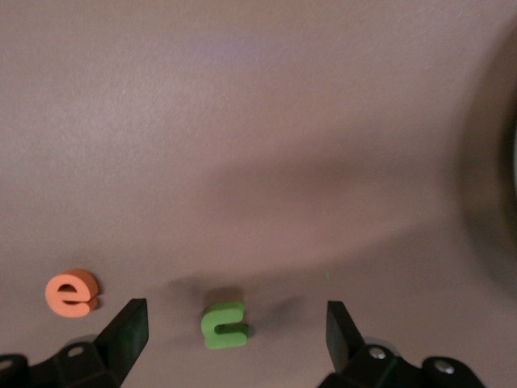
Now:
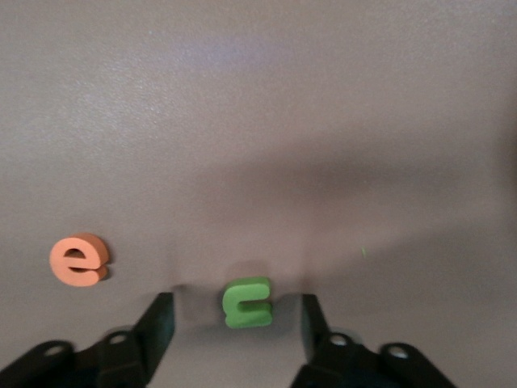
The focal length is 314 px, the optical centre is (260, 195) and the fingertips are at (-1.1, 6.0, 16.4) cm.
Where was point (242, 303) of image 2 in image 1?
[219, 326]
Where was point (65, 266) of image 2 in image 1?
[59, 299]
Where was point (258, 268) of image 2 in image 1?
[232, 293]
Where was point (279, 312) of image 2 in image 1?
[254, 332]
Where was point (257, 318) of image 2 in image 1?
[233, 340]
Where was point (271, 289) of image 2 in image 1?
[245, 312]
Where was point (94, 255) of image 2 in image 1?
[84, 290]
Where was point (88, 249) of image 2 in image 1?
[79, 284]
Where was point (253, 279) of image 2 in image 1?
[228, 304]
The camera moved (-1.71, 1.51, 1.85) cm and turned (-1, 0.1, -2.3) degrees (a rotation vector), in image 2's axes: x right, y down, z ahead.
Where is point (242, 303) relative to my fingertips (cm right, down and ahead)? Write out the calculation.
Same point in image 1: (219, 326)
Lens distortion: small
With the camera's turn undone = (219, 326) rotated by (1, -0.1, 2.3) degrees = (214, 318)
Parallax in x = 214 - 242 = -28 px
Pixels from centre = 214 - 260 = -46 px
Depth = (focal length * move right - pixels from centre * move ahead) / parallax = (314 * (-1.71) - (-46) * 1.85) / (-28) = (-536.94 - (-85.1)) / (-28) = -451.84 / (-28) = 16.1 cm
Right of the camera = (x - centre x) * depth / focal length = (242 - 260) * 16.1 / 314 = -0.9 cm
Down from the camera = (y - centre y) * depth / focal length = (303 - 195) * 16.1 / 314 = 5.5 cm
Offset = (right, down, depth) - fingertips = (-0.9, 5.5, 16.1) - (-1.1, 6.0, 16.4) = (0.2, -0.5, -0.3) cm
Between the fingers? yes
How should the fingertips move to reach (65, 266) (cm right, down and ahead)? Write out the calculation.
Same point in image 1: (59, 299)
Lens distortion: small
With the camera's turn undone = (59, 299) rotated by (1, -0.1, 2.3) degrees = (55, 285)
Parallax in y = 285 - 266 = 19 px
Pixels from centre = 285 - 195 = 90 px
Depth = (focal length * move down - pixels from centre * move ahead) / parallax = (314 * 1.51 - 90 * 1.85) / 19 = (474.14 - 166.5) / 19 = 307.64 / 19 = 16.2 cm
Right of the camera = (x - centre x) * depth / focal length = (65 - 260) * 16.2 / 314 = -10.1 cm
Down from the camera = (y - centre y) * depth / focal length = (266 - 195) * 16.2 / 314 = 3.7 cm
Offset = (right, down, depth) - fingertips = (-10.1, 3.7, 16.2) - (-1.1, 6.0, 16.4) = (-9.0, -2.3, -0.2) cm
Between the fingers? no
